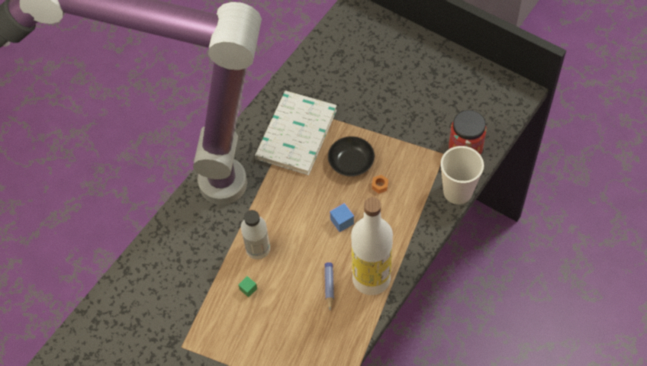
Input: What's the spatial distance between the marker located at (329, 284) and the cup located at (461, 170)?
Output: 0.37 meters
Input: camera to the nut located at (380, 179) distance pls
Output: 2.17 meters
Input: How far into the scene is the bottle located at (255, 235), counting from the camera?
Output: 2.01 meters
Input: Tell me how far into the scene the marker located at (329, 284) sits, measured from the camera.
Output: 2.04 meters
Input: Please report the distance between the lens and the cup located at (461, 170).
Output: 2.14 meters
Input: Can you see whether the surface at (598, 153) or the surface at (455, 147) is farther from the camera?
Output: The surface at (598, 153)
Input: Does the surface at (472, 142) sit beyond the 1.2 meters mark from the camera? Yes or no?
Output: Yes
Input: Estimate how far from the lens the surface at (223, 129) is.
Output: 1.94 meters
